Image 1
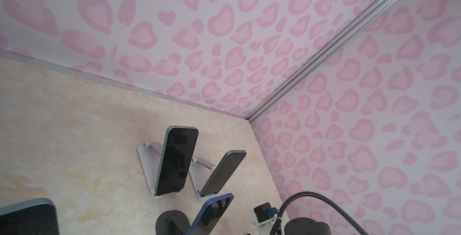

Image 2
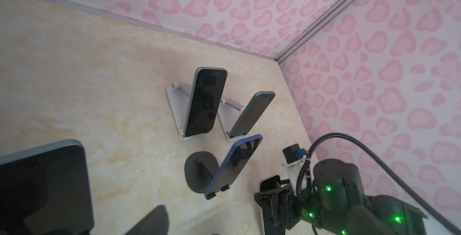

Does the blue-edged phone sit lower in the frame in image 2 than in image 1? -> no
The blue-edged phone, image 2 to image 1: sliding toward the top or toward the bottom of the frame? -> toward the bottom
